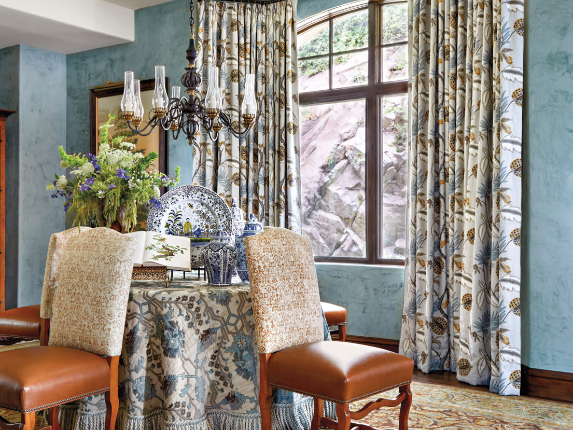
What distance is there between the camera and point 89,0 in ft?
18.4

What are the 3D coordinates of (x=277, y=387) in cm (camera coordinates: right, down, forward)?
(-4, 78, 269)

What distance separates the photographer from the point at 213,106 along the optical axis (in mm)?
3374

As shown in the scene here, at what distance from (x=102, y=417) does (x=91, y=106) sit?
415 centimetres

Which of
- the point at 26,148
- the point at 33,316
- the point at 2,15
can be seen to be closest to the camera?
the point at 33,316

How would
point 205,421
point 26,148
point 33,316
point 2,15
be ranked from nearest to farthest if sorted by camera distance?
point 205,421 < point 33,316 < point 2,15 < point 26,148

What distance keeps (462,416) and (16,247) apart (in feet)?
15.6

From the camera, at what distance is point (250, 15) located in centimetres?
546

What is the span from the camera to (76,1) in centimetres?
551

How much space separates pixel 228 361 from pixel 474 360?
2.05 m

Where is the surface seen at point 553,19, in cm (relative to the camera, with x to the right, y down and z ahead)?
(171, -125, 388)

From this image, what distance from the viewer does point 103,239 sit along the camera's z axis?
9.16ft

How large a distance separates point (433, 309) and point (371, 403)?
195cm

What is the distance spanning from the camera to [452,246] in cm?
447

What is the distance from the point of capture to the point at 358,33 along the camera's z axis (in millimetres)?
5326

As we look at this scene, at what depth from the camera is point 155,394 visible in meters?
2.90

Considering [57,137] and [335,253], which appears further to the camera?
[57,137]

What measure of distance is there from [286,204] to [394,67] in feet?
4.91

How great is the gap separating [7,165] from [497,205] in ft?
16.2

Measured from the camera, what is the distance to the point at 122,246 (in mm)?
2712

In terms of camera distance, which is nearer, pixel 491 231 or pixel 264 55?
pixel 491 231

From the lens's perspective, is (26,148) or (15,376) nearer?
(15,376)

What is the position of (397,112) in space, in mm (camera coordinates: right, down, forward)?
(955, -875, 5156)
